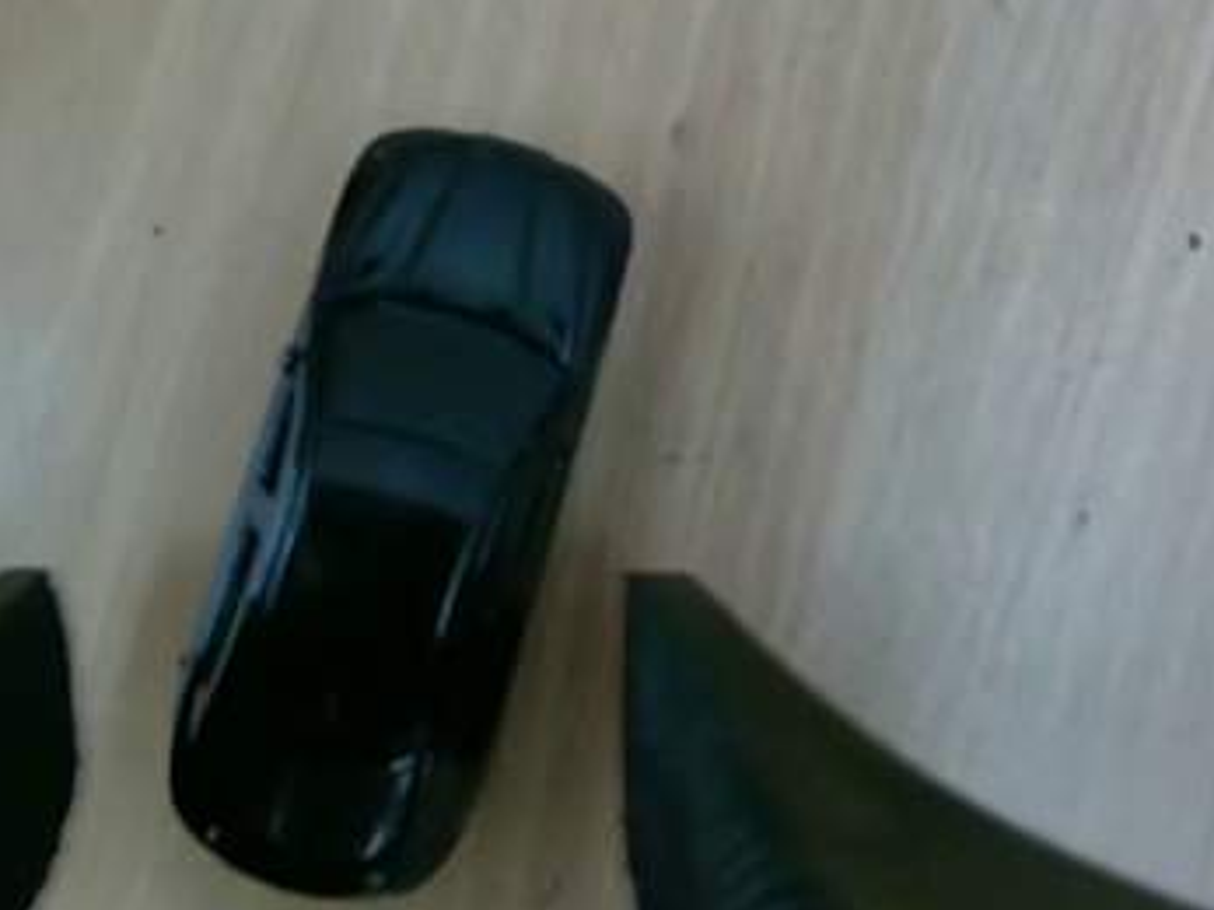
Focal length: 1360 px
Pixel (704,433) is 0 inches above the tabletop.
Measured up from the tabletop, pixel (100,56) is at 0 inches.
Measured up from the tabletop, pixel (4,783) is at 1 inch.
